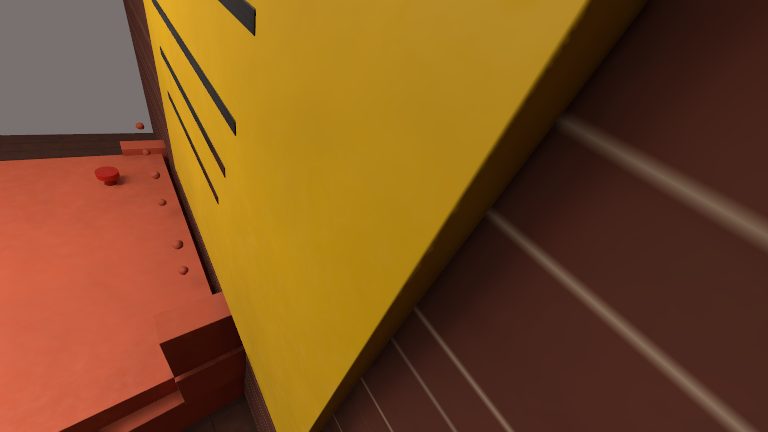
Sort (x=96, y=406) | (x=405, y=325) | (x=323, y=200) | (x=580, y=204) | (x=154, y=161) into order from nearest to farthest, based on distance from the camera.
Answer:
(x=580, y=204) < (x=323, y=200) < (x=405, y=325) < (x=96, y=406) < (x=154, y=161)

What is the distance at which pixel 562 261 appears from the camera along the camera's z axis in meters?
0.181

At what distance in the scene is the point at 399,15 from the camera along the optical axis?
16.4cm

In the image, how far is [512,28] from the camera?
120 millimetres

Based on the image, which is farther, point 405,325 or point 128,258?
point 128,258

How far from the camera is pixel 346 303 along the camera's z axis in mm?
296

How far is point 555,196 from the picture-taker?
17.5 cm

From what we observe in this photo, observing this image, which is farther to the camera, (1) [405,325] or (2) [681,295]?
(1) [405,325]

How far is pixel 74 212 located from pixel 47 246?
0.276 m

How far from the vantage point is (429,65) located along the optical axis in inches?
6.13

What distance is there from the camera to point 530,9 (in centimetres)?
11.4

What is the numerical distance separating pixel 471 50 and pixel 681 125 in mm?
105

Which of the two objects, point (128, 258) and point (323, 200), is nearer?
point (323, 200)

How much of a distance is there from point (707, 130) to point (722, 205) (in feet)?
0.115

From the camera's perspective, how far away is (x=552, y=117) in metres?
0.158

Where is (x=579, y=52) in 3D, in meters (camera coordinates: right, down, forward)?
(0.088, -0.074, 0.123)

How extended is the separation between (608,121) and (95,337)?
199.0cm

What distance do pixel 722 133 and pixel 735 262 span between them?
59mm

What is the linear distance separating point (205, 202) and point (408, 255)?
3.072 ft

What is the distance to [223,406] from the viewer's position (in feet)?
5.707

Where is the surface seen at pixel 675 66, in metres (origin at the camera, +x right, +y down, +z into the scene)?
(0.135, -0.069, 0.127)

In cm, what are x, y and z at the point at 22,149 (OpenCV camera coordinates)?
(-348.5, -64.1, 262.5)

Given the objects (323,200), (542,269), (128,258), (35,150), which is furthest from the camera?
(35,150)
